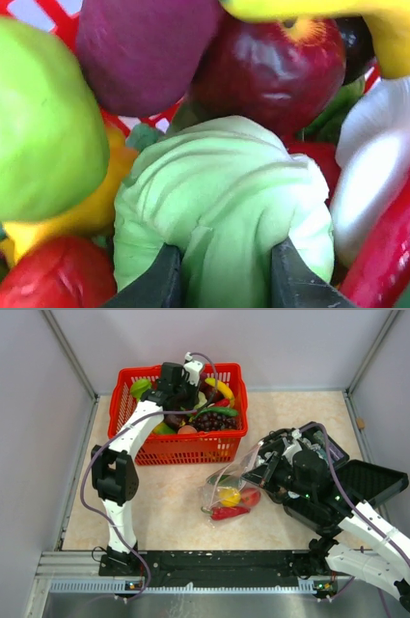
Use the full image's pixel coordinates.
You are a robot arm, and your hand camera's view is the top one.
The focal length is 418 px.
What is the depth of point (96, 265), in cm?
16.2
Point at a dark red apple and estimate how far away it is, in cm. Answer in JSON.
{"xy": [270, 64], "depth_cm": 15.1}
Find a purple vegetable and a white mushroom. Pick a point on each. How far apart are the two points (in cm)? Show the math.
Purple vegetable: at (140, 25), depth ~ 12.5 cm
White mushroom: at (386, 151), depth ~ 16.2 cm
Offset in the image plane ~ 9.4 cm
Depth offset = 16.2 - 12.5 = 3.7 cm
Distance = sqrt(offset in the image plane**2 + depth offset**2) = sqrt(9.4**2 + 3.7**2) = 10.1 cm
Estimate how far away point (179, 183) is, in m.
0.124
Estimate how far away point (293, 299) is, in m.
0.089
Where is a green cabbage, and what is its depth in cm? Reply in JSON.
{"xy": [222, 199], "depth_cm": 12.1}
